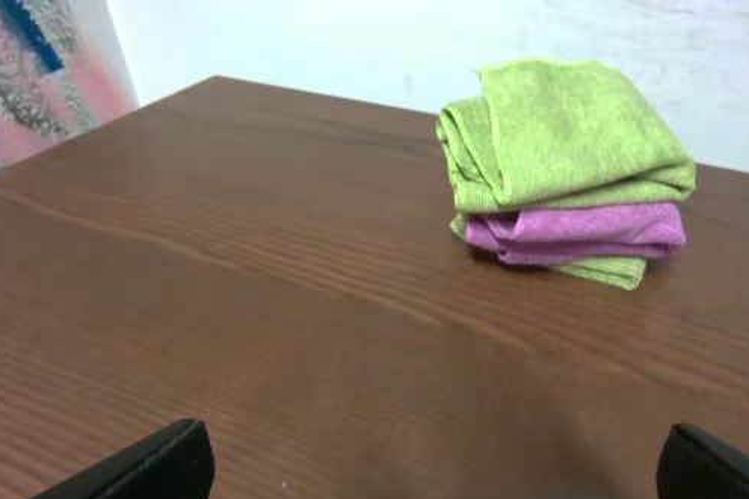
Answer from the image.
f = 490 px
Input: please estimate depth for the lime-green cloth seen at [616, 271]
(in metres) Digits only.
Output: 0.361
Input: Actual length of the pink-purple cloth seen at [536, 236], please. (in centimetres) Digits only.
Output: 14.6
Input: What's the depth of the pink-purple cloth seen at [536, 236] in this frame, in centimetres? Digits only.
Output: 32.3
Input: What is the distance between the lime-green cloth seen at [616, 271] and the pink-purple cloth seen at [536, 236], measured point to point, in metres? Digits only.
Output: 0.080
